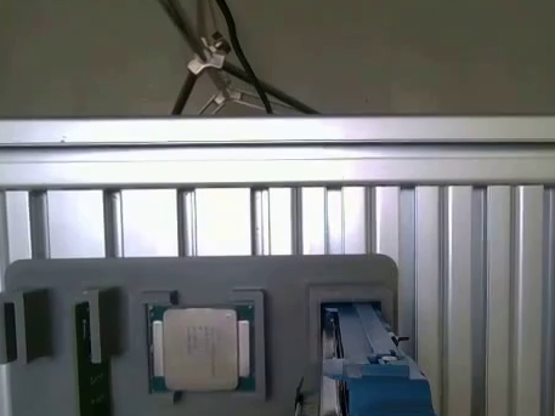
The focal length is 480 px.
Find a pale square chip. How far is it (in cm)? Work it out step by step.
Pixel: (199, 335)
Opposite edges: (200, 308), (200, 391)
Apparent size = 391 - 308 = 83 px
Actual size ~ 4.3 cm
Distance from the camera = focal length * actual size / apparent size = 480 * 4.3 / 83 = 24.9 cm
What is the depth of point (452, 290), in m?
0.26
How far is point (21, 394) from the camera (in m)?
0.25
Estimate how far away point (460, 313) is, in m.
0.27
